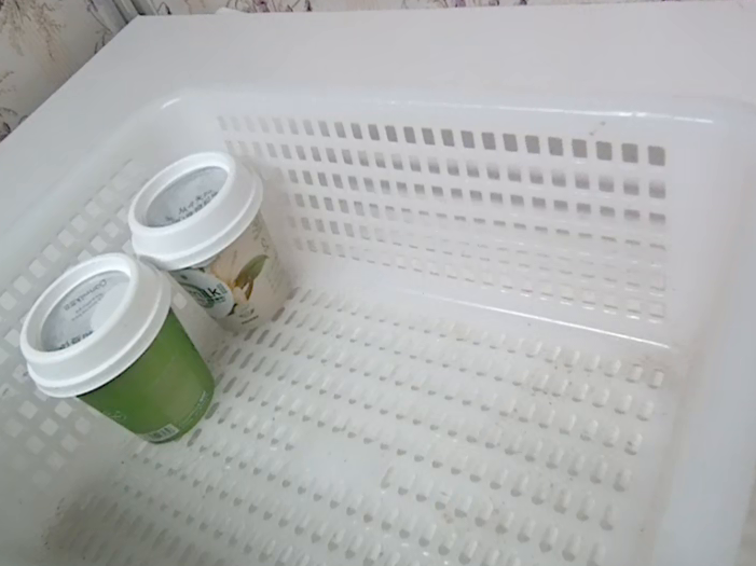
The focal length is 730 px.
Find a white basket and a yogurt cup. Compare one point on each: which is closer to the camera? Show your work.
White basket: pixel (442, 513), depth ≈ 31.1 cm
Yogurt cup: pixel (197, 231), depth ≈ 36.8 cm
Compare the depths: 31.1 < 36.8
Closer to the camera: white basket
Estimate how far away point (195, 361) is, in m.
0.38
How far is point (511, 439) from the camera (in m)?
0.32
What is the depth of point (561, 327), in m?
0.35
